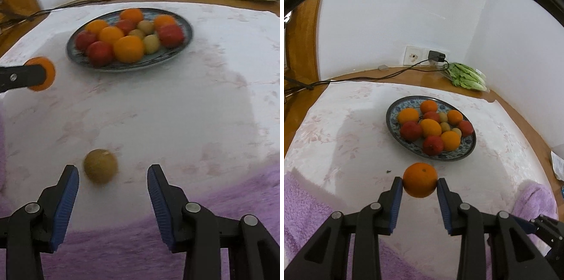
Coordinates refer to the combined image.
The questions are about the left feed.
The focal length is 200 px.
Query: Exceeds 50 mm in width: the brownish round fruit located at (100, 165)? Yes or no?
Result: no
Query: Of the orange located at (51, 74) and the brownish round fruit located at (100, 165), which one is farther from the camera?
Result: the orange
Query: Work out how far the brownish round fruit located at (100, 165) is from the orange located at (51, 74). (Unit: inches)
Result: around 3.9 in
